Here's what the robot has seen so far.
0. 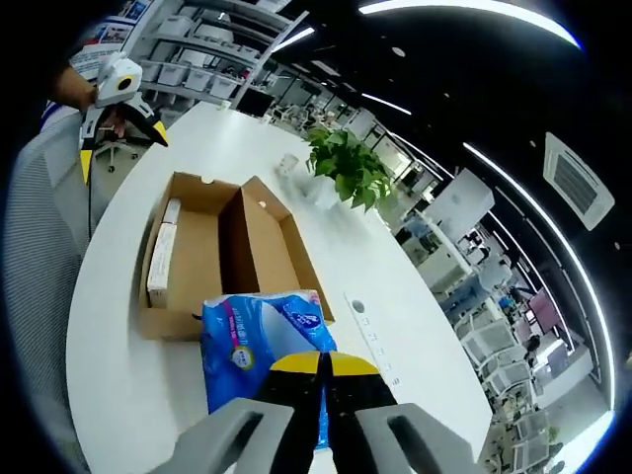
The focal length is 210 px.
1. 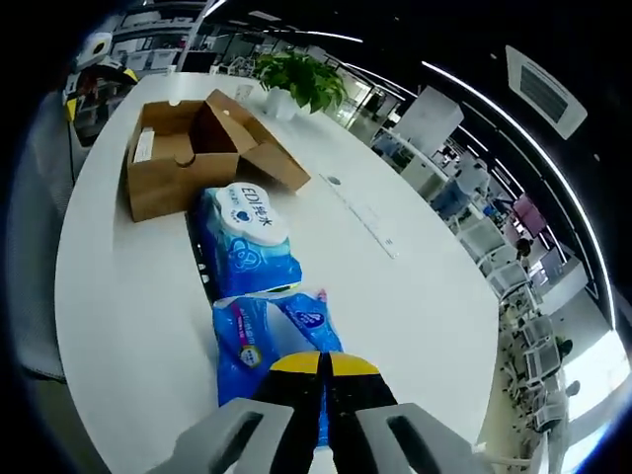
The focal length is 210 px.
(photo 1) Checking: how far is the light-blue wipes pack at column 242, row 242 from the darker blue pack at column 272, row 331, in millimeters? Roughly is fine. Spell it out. ninety-four millimetres
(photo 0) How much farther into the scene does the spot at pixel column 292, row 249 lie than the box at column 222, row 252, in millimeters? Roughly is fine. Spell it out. ninety-nine millimetres
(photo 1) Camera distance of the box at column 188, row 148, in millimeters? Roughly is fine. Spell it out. three hundred twenty-four millimetres
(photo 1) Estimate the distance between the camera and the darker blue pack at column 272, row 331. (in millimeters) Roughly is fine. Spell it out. one hundred thirty-four millimetres
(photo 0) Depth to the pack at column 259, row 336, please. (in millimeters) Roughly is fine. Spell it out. one hundred twenty-six millimetres
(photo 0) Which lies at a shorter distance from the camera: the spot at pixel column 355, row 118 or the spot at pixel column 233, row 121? the spot at pixel column 233, row 121
